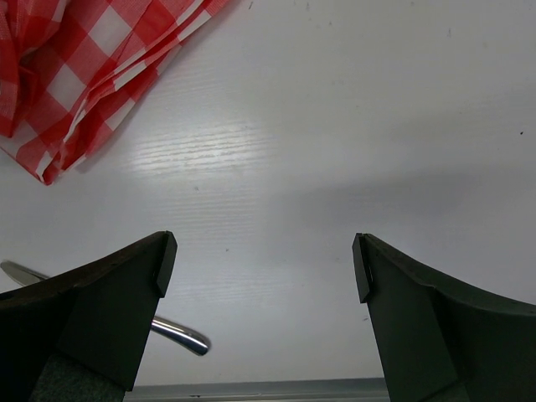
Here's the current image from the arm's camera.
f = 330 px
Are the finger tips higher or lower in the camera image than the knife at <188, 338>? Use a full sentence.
The finger tips are higher in the camera image.
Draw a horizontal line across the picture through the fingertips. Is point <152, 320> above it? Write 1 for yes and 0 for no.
0.
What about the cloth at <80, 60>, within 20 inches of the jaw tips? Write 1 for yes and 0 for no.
1
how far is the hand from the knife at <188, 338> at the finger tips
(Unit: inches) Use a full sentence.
The gap between the jaw tips and the knife at <188, 338> is about 8.6 inches.
